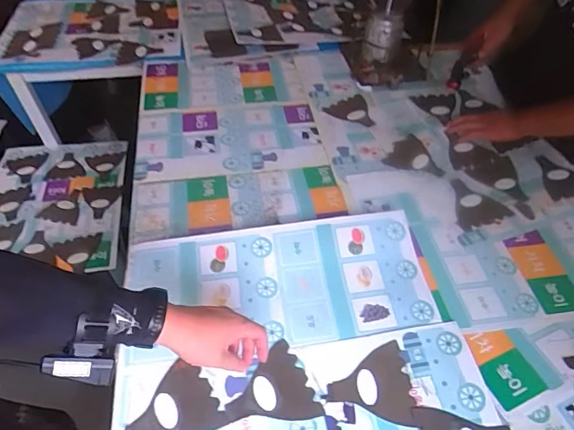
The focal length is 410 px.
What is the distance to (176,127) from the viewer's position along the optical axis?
1018mm

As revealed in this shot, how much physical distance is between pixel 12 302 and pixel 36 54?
3.555ft

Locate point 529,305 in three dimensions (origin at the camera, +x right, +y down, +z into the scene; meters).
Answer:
(0.414, 0.155, 0.708)

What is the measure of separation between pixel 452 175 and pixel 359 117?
0.274 m

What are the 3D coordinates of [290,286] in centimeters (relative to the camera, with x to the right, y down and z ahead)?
(0.7, 12.6, 72.4)

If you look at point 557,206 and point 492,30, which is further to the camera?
point 492,30

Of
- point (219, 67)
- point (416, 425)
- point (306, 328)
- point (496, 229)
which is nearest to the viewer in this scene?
point (416, 425)

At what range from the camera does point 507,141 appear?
0.914m

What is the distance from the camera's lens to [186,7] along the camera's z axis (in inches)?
57.41

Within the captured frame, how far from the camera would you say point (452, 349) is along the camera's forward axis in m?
0.647

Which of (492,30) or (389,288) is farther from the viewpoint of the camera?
(492,30)

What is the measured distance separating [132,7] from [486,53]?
114.6cm

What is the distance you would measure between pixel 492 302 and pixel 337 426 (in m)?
0.342

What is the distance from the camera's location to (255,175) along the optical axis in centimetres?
91.1

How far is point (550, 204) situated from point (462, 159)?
196 mm

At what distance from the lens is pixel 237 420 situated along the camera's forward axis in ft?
1.911

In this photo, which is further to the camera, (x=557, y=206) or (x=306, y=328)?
(x=557, y=206)

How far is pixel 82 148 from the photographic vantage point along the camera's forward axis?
1.355 meters

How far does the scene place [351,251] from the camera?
763mm

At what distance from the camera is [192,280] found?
72.9cm

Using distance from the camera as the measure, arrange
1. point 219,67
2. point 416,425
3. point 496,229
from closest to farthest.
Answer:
point 416,425
point 496,229
point 219,67

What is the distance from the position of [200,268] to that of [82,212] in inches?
24.80

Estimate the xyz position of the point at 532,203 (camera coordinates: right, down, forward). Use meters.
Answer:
(0.503, -0.023, 0.848)
